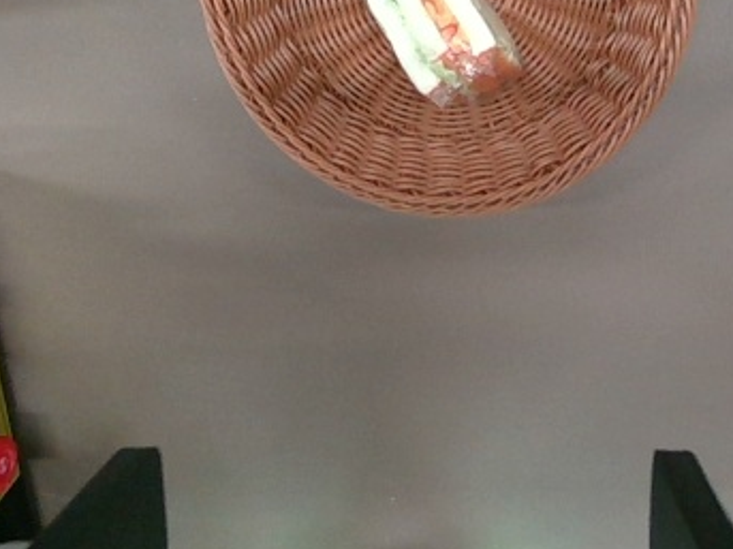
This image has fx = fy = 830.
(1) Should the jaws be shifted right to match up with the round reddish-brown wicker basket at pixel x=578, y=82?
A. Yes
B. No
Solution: A.
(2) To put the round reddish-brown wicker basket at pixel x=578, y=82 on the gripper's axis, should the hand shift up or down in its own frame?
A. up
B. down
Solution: A.
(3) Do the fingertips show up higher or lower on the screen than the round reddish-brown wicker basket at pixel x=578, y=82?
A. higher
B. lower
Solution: B.
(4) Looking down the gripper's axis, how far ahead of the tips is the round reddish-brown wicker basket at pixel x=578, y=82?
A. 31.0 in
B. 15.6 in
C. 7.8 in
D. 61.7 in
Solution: B.
